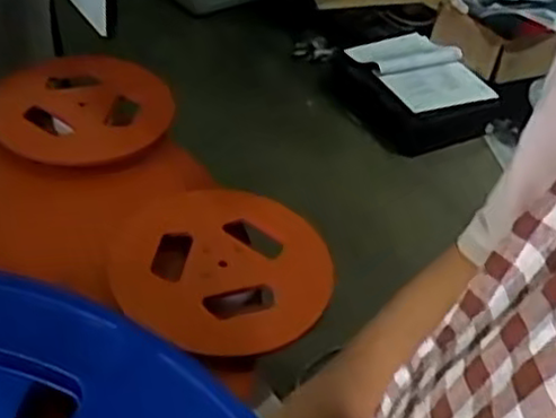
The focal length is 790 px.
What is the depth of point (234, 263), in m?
0.964
